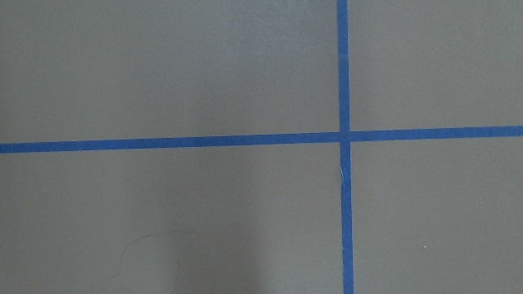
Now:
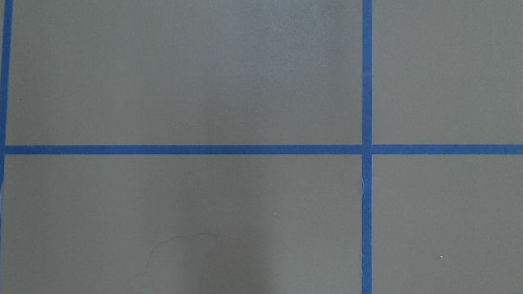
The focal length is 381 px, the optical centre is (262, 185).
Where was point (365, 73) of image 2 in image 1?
[341, 56]
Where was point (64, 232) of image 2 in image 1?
[31, 234]
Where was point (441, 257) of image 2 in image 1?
[425, 247]
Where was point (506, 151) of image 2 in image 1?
[490, 134]
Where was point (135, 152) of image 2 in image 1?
[101, 147]
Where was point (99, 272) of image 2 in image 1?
[69, 275]
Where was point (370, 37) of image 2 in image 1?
[346, 17]
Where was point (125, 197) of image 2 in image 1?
[93, 195]
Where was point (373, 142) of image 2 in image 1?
[351, 129]
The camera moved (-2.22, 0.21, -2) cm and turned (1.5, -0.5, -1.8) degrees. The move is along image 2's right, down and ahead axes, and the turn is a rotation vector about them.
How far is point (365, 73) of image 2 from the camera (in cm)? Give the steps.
Same point in image 1: (341, 56)
Lens distortion: small
Without the rotation = (341, 56) rotated by (-1.5, 0.5, 1.8) degrees = (348, 69)
Shift in x = 348 − 365 = -17 px
Pixels from centre = 348 − 262 = 86 px
Depth = (focal length × move right − pixels from centre × move ahead) / shift = (381 × (-2.22) − 86 × (-2)) / (-17) = (-845.82 − (-172)) / (-17) = -673.82 / (-17) = 39.6 cm
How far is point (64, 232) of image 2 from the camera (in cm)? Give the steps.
Same point in image 1: (31, 234)
Lens distortion: small
Without the rotation = (31, 234) rotated by (-1.5, 0.5, 1.8) degrees = (33, 237)
Shift in x = 33 − 64 = -31 px
Pixels from centre = 33 − 262 = -229 px
Depth = (focal length × move right − pixels from centre × move ahead) / shift = (381 × (-2.22) − (-229) × (-2)) / (-31) = (-845.82 − 458) / (-31) = -1303.82 / (-31) = 42.1 cm
